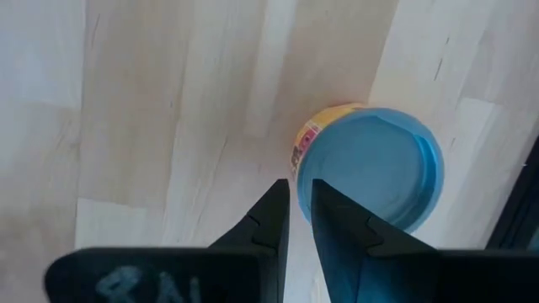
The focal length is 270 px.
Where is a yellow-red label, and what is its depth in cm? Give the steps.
Location: (332, 114)
Opposite edges: (291, 160), (346, 104)
Apparent size = √((346 - 291)² + (160 - 104)²) = 78 px
Actual size ≈ 3.8 cm
Distance from the camera = focal length · actual size / apparent size = 270 · 3.8 / 78 = 13.2 cm
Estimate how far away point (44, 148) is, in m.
0.139
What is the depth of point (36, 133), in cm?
13.7
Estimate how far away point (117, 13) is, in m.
0.126
